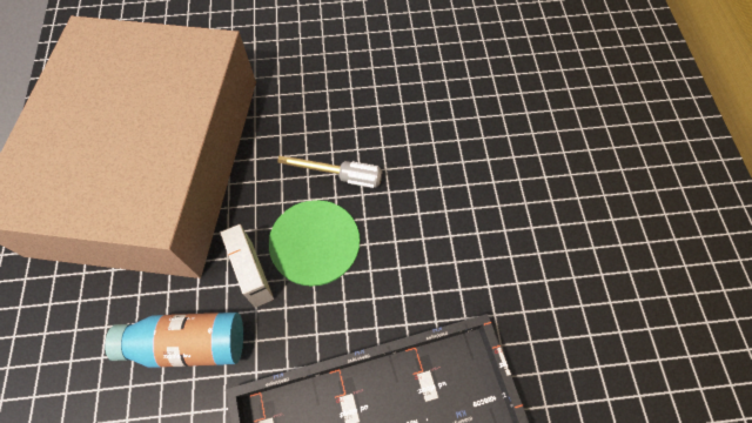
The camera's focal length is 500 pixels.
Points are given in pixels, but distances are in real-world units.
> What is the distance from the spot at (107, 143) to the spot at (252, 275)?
7 inches
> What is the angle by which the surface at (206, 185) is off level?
90 degrees
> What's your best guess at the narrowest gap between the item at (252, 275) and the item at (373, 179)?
3 inches
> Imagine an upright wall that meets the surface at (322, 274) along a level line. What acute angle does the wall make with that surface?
90 degrees
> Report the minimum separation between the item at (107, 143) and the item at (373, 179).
2 inches
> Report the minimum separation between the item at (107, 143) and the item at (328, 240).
2 inches
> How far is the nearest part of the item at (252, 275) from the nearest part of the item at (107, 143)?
1 inch
